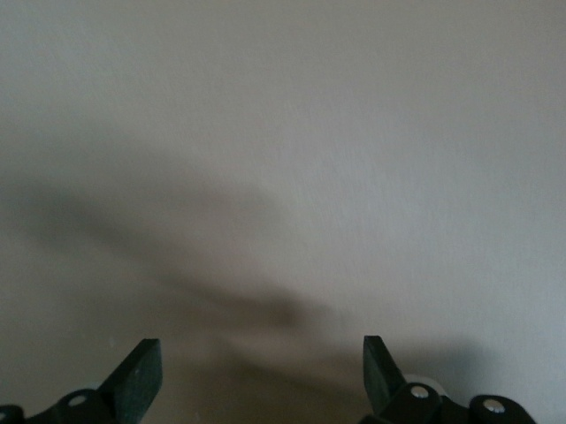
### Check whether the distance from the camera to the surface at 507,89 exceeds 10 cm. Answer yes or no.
yes

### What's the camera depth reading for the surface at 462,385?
20.9 cm

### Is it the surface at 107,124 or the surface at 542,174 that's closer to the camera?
the surface at 107,124

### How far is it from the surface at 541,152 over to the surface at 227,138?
18.2 cm

